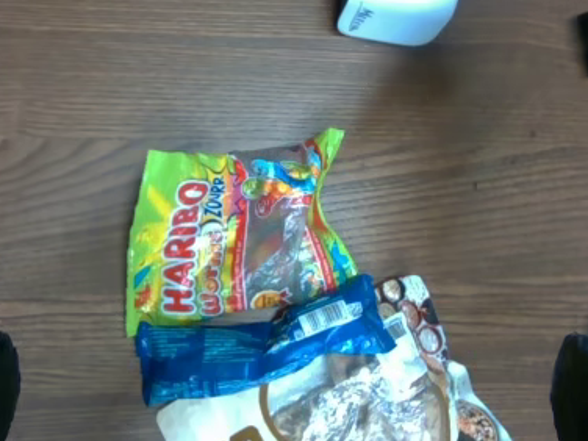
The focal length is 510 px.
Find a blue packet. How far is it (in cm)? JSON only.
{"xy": [205, 362], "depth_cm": 35.7}
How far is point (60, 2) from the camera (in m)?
0.409
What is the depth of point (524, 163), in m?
0.464
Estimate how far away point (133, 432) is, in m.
0.375
